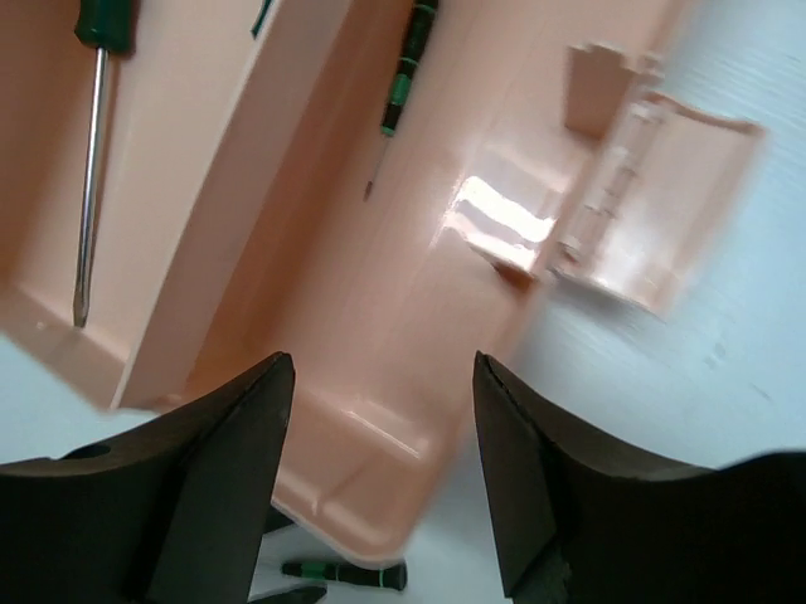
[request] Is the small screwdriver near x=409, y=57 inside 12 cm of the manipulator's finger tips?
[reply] No
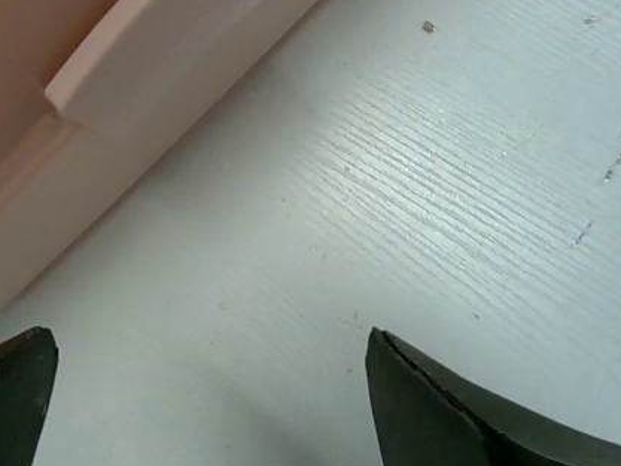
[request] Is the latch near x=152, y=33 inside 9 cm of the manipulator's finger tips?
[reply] No
